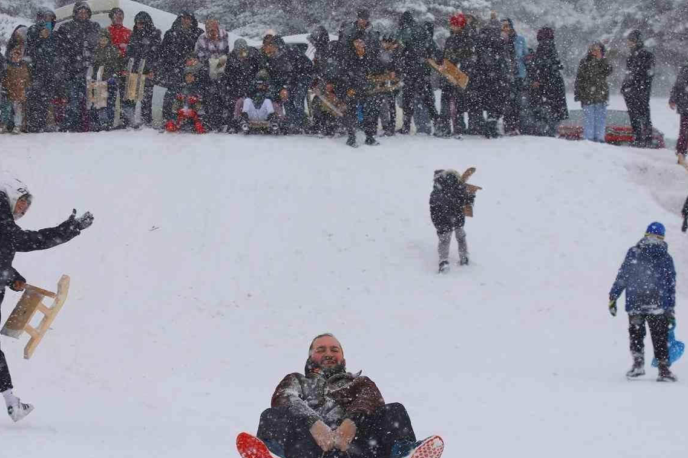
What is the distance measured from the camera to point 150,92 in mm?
19303

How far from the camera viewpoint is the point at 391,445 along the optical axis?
6282 mm

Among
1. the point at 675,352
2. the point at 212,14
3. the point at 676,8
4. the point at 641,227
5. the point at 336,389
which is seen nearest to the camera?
the point at 336,389

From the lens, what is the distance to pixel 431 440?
600 cm

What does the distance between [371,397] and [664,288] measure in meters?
5.91

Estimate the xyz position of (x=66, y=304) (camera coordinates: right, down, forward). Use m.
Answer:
(-3.54, 0.96, 14.00)

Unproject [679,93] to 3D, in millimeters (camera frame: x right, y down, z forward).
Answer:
(5912, -2389, 19311)

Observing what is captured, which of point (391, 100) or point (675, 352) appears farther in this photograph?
point (391, 100)

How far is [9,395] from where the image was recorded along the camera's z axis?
8.67m

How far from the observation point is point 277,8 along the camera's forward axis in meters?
32.4

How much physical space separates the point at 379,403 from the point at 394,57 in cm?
1311

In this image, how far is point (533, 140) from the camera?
63.8 ft

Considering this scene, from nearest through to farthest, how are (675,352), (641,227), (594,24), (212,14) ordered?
(675,352) → (641,227) → (212,14) → (594,24)

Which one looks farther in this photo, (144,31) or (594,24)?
(594,24)

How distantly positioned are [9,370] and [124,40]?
9.09m

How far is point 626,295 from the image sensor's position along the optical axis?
1167 cm

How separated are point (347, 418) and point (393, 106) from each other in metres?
13.7

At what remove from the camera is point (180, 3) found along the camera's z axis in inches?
1344

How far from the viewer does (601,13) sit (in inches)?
2044

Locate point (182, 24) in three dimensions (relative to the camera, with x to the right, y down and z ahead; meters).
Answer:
(-2.80, -3.55, 19.12)

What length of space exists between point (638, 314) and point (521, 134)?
896 cm

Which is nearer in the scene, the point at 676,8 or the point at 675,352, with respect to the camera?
the point at 675,352

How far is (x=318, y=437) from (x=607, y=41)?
39.7 m
